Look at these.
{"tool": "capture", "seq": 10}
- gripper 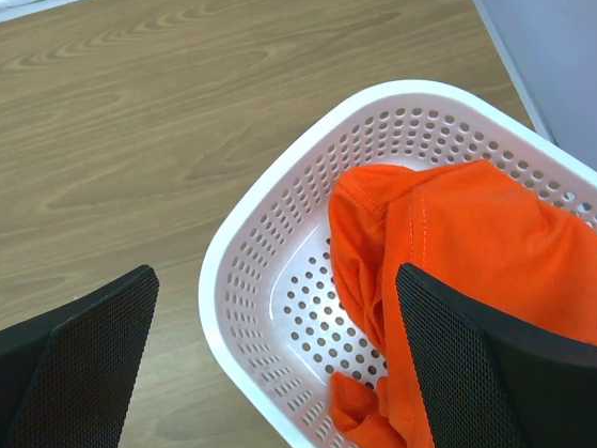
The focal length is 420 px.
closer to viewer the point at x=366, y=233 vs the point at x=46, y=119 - The point at x=366, y=233.
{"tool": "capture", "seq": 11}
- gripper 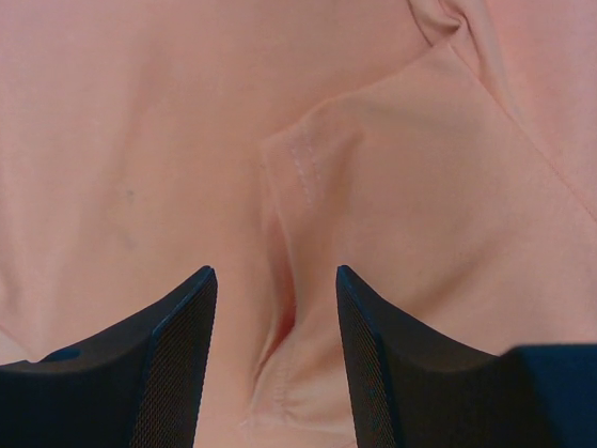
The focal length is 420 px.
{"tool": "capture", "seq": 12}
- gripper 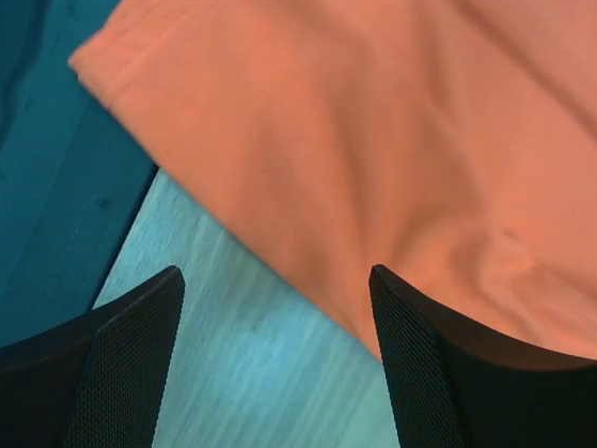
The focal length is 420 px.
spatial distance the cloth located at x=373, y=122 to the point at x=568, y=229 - 11.6 cm.
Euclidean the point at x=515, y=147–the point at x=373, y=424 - 15.8 cm.
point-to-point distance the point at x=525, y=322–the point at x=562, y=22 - 14.8 cm.
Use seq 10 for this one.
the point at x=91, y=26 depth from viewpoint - 43.9 cm.
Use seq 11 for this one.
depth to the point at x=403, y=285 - 17.6 cm.
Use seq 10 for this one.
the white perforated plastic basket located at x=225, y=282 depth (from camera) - 27.5 cm.
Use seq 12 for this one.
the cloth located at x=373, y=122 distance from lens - 19.8 cm.
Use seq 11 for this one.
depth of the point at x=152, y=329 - 9.0 cm.
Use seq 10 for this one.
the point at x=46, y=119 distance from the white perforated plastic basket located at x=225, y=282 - 28.3 cm.
